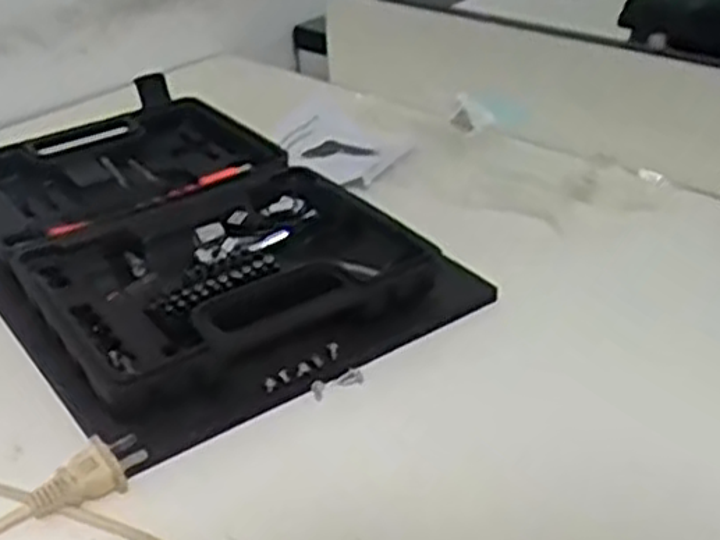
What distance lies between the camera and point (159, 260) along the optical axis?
564mm

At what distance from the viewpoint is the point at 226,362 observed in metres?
0.470

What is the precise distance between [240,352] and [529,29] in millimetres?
400

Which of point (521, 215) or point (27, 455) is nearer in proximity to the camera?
point (27, 455)

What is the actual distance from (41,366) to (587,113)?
48.3 cm

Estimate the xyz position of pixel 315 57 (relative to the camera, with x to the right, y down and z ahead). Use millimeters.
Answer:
(-50, -237, 1012)

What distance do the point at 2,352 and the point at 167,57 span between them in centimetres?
48.5

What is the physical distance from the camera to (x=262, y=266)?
1.710 feet

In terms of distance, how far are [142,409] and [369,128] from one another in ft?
1.270

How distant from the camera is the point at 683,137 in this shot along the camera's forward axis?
2.364ft

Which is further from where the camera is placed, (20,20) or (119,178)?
(20,20)

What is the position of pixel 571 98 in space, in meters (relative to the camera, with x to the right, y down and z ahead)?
(0.173, -0.141, 0.746)

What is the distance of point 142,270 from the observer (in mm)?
560

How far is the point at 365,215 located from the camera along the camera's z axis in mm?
578

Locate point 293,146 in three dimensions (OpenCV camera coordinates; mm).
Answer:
(-54, -99, 723)

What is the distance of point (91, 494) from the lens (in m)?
0.416

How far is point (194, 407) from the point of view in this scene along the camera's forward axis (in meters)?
0.452

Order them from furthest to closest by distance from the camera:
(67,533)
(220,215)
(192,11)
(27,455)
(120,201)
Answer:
(192,11)
(120,201)
(220,215)
(27,455)
(67,533)

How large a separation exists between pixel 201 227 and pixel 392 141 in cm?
23.3

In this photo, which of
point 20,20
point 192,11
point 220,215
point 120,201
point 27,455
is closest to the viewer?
point 27,455

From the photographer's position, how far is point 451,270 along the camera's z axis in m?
0.553

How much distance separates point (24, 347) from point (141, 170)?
194 millimetres

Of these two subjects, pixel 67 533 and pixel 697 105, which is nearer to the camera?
pixel 67 533
